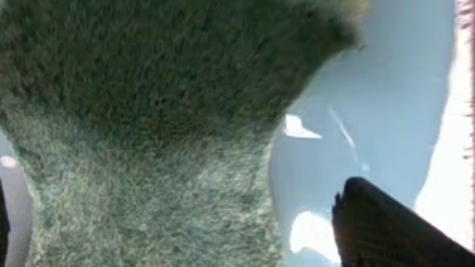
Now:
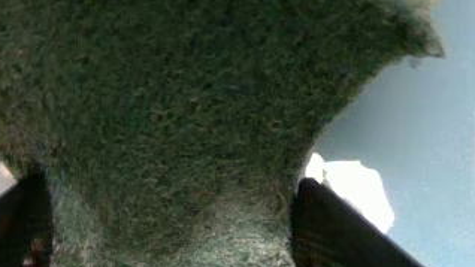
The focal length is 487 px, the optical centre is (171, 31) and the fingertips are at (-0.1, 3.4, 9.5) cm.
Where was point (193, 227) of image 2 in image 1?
[184, 194]
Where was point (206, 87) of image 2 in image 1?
[192, 78]
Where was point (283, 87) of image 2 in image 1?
[250, 77]
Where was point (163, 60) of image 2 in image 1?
[159, 58]
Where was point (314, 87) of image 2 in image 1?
[275, 78]
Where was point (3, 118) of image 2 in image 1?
[24, 111]
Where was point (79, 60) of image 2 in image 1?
[93, 59]
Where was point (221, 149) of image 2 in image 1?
[204, 128]
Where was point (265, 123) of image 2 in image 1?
[237, 106]
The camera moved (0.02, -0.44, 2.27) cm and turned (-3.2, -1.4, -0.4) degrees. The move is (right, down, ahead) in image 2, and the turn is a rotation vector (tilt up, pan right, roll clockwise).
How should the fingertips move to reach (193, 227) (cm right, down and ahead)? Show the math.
In image 1: (184, 194)
Lens distortion: small
Corrected for the turn = (184, 194) rotated by (3.2, 1.4, 0.4) degrees = (195, 165)
Shift in y = 165 - 227 = -62 px
Pixels from centre = 165 - 31 = 134 px
Depth = (focal length * move down - pixels from centre * move ahead) / shift = (487 * (-0.44) - 134 * 2.27) / (-62) = (-214.28 - 304.18) / (-62) = -518.46 / (-62) = 8.4 cm
Right of the camera = (x - centre x) * depth / focal length = (193 - 171) * 8.4 / 487 = 0.4 cm
Down from the camera = (y - centre y) * depth / focal length = (227 - 31) * 8.4 / 487 = 3.4 cm
Offset = (right, down, depth) - fingertips = (0.4, 3.4, 8.4) - (-0.1, 3.4, 9.5) = (0.5, 0.0, -1.1) cm
Between the fingers? yes
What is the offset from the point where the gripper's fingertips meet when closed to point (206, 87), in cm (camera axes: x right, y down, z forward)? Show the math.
In image 1: (192, 78)
Lens distortion: small
Corrected for the turn = (192, 78) rotated by (3.2, 1.4, 0.4) degrees = (204, 51)
Shift in y = 51 - 87 = -36 px
Pixels from centre = 51 - 31 = 20 px
Depth = (focal length * move down - pixels from centre * move ahead) / shift = (487 * (-0.44) - 20 * 2.27) / (-36) = (-214.28 - 45.4) / (-36) = -259.68 / (-36) = 7.2 cm
Right of the camera = (x - centre x) * depth / focal length = (206 - 171) * 7.2 / 487 = 0.5 cm
Down from the camera = (y - centre y) * depth / focal length = (87 - 31) * 7.2 / 487 = 0.8 cm
Offset = (right, down, depth) - fingertips = (0.5, 0.8, 7.2) - (-0.1, 3.4, 9.5) = (0.6, -2.6, -2.3) cm
Between the fingers? no
